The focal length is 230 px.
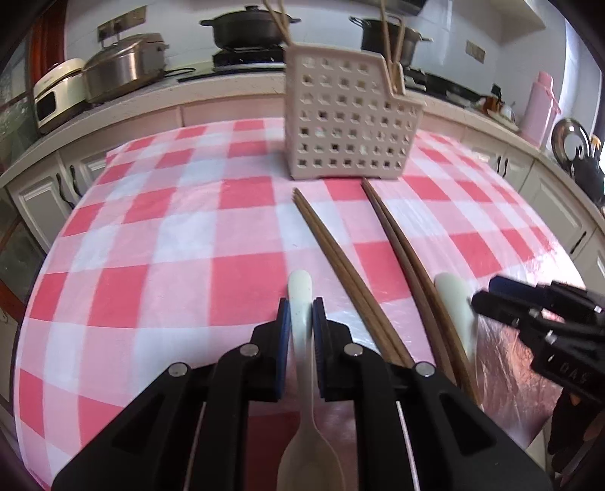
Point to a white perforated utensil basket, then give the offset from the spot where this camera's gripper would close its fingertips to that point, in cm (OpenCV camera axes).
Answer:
[351, 124], offset (5.1, -16.0, 7.9)

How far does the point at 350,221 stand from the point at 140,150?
1.288 feet

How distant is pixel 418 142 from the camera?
1.341ft

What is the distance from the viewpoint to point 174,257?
17.1 cm

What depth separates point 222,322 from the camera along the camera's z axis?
13.9 cm

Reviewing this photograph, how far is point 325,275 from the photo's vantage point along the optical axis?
0.169 meters

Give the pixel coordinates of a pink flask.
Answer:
[539, 109]

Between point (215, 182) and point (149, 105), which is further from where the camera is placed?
point (149, 105)

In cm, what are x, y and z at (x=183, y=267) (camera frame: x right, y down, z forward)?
(-9.2, 1.5, 16.5)

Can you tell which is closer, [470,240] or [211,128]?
[470,240]

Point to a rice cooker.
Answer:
(120, 72)

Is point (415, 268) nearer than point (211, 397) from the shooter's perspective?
No

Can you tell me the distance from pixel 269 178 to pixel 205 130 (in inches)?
9.17

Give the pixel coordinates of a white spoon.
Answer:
(303, 298)

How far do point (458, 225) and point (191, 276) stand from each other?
0.275 metres

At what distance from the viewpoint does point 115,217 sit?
20.1cm

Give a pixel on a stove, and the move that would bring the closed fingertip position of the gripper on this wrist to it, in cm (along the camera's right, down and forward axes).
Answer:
(248, 58), offset (-14.5, -55.8, 34.0)

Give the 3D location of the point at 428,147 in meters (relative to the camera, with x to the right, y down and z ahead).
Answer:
(0.259, -0.206, 0.393)

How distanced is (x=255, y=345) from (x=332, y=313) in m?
0.081

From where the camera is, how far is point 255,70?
41.6cm

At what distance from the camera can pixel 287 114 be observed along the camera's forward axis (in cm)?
22.7

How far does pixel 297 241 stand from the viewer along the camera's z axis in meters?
0.191
